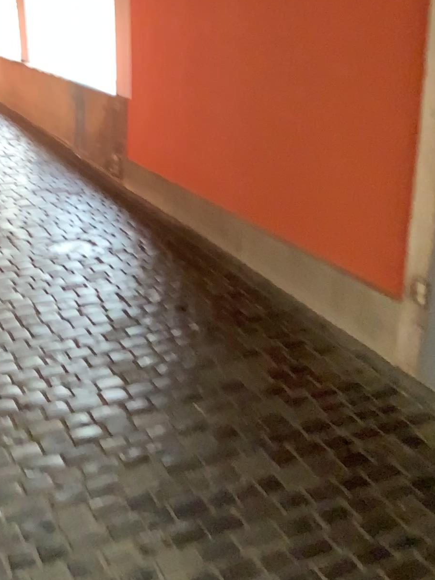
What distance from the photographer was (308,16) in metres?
3.20

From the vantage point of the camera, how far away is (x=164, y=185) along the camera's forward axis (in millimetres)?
4849

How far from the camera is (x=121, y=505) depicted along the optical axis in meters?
2.23

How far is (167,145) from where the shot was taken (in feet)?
15.5

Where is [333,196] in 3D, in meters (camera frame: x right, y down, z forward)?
(0.49, -0.40, 3.27)

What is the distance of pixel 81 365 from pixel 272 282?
117 centimetres

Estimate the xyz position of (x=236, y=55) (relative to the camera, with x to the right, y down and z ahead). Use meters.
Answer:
(0.10, -1.18, 3.80)

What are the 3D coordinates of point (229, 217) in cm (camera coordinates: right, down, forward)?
(6, -39, 414)

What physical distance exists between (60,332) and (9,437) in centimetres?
77

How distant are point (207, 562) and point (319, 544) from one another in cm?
31

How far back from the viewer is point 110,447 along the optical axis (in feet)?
8.15

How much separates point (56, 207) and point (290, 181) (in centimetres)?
195

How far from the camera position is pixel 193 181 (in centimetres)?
450

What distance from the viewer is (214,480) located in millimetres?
2355

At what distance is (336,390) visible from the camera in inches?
113

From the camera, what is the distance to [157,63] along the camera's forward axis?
4.67 m
